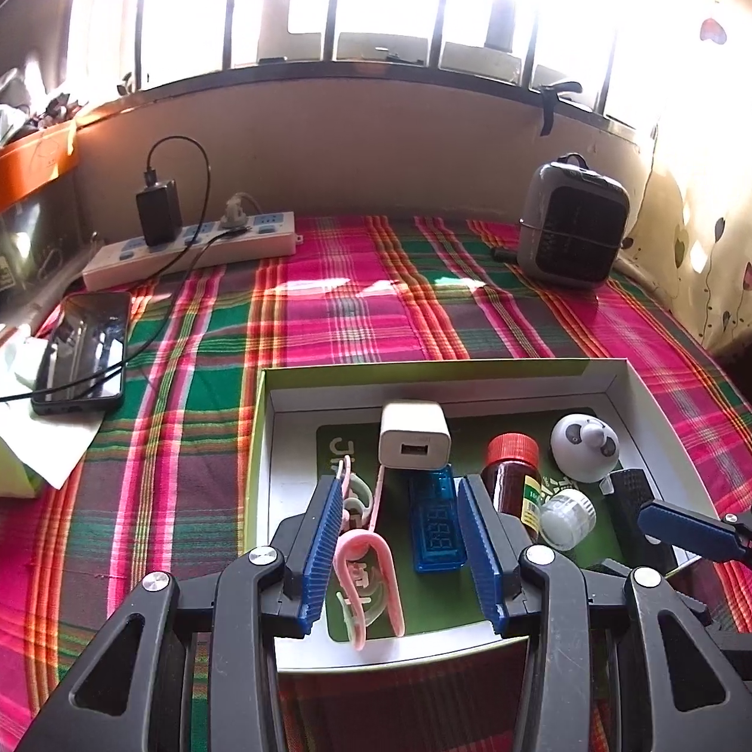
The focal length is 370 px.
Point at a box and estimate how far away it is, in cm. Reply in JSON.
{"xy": [505, 395], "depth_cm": 22.8}
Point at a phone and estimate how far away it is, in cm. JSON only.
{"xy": [88, 341], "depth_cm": 21.3}
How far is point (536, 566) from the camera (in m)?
0.07
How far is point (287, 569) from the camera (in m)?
0.07
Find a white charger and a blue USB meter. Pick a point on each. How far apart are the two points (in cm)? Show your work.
White charger: pixel (413, 438), depth ≈ 16.8 cm
Blue USB meter: pixel (432, 511), depth ≈ 16.2 cm
Gap in the image plane ≈ 3.5 cm
Depth gap = 16.8 - 16.2 = 0.6 cm
Straight-line distance = sqrt(gap in the image plane^2 + depth gap^2) = sqrt(3.5^2 + 0.6^2) = 3.6 cm
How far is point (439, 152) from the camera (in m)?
0.43
